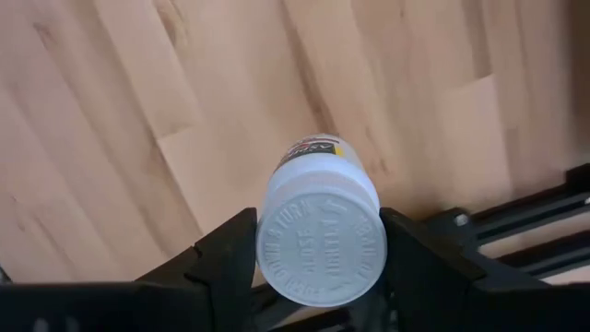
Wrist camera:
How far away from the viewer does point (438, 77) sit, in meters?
0.238 m.
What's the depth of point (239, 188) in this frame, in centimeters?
26.2 cm.
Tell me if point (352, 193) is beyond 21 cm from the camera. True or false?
False.
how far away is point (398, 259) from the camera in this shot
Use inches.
3.5 in.
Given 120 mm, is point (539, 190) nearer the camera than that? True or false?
False.
